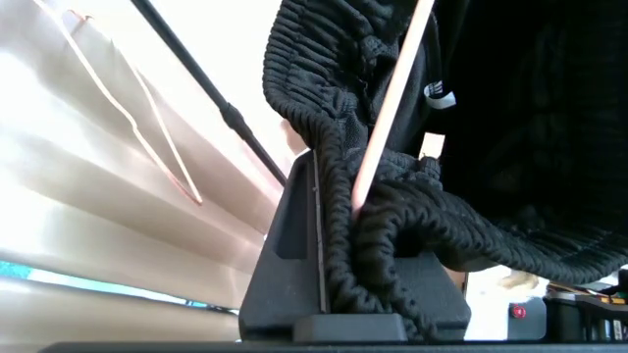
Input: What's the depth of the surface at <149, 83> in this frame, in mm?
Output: 675 millimetres
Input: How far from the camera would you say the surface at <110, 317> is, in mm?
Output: 690 millimetres
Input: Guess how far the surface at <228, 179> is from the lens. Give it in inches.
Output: 39.6 inches
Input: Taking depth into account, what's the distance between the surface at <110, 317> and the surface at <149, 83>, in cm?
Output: 51.1 centimetres
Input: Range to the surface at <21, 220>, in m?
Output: 0.511 metres
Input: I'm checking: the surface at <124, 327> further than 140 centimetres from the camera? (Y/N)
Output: N
